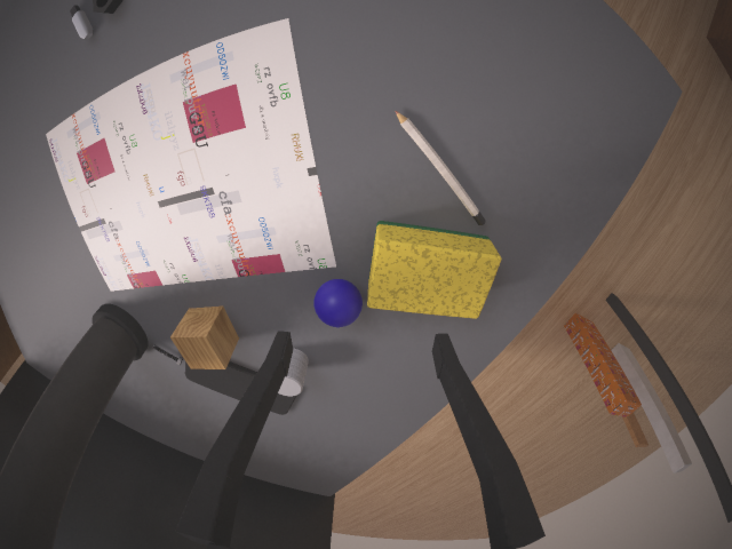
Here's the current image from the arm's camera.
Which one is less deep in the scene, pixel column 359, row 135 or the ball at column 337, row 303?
pixel column 359, row 135
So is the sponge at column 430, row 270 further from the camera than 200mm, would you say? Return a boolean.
true
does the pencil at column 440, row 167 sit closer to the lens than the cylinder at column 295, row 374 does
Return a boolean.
true
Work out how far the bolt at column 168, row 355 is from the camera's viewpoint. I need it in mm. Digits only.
366
